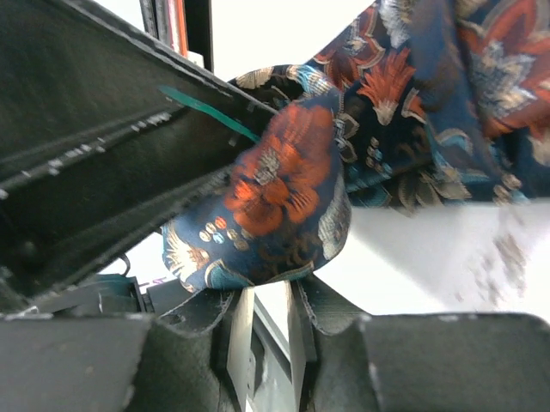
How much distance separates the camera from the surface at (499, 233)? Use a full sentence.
The estimated depth of the surface at (499, 233) from the camera is 8.6 cm.

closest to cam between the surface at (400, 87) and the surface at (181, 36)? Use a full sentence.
Of the surface at (400, 87) and the surface at (181, 36), the lower depth value goes to the surface at (400, 87).

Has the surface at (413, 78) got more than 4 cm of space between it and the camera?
Yes

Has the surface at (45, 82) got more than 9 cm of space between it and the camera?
No

